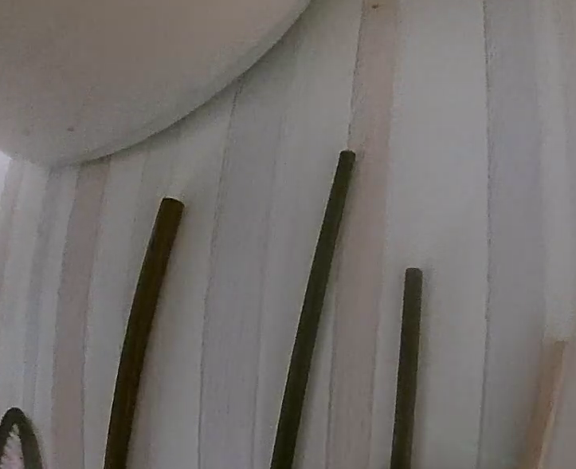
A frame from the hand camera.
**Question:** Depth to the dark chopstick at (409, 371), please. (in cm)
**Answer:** 11.2 centimeters

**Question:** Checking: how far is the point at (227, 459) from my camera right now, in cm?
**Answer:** 11.8 centimeters

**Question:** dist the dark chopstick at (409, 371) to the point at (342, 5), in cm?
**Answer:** 11.2 centimeters

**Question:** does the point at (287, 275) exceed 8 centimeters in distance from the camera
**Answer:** yes

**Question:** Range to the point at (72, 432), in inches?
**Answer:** 5.2 inches

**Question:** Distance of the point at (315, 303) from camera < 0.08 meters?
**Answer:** no

